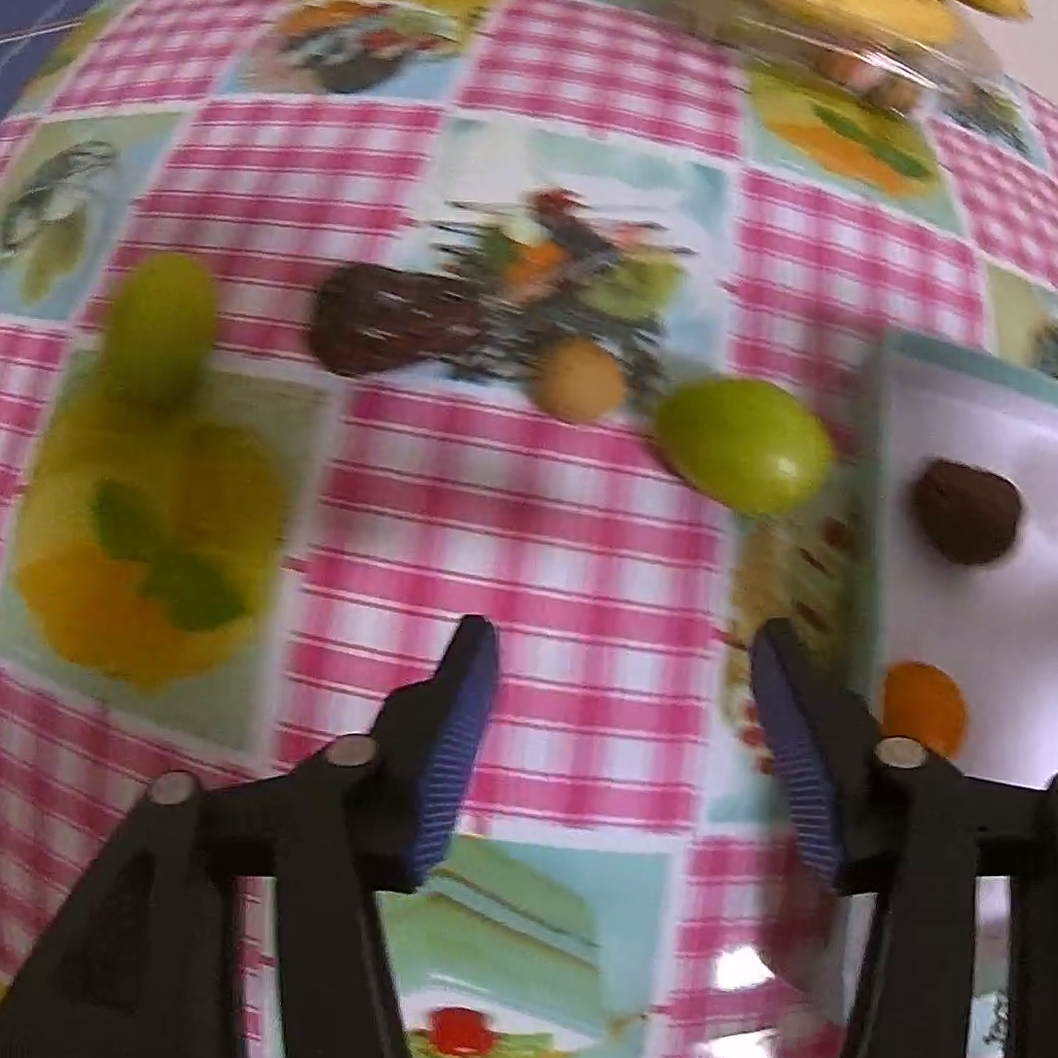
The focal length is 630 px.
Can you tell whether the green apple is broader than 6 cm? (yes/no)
no
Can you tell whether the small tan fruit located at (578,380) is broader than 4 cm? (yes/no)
no
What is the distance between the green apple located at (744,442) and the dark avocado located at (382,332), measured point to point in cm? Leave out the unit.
10.7
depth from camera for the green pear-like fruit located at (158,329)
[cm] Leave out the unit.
14.8
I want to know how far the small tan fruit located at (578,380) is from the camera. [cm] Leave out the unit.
18.2
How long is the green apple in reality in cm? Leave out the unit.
5.4
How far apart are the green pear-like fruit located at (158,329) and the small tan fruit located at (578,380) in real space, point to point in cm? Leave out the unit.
13.0
